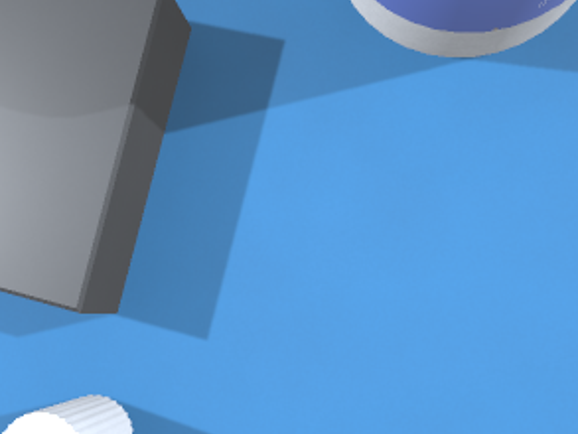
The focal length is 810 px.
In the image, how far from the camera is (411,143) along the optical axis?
17.0 centimetres

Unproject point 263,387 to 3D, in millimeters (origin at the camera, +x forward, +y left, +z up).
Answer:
(167, 5, -36)

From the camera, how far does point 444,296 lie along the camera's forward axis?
16.6cm

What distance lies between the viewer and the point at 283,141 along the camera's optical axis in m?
0.17

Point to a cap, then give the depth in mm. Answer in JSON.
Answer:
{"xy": [58, 427], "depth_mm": 138}

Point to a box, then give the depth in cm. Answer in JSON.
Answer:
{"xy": [20, 125], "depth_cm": 15.1}

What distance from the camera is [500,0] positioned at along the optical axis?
14.1 centimetres

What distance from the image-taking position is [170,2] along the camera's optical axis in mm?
158

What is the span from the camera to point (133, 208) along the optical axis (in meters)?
0.16

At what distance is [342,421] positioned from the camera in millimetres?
164

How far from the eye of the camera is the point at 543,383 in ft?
0.53
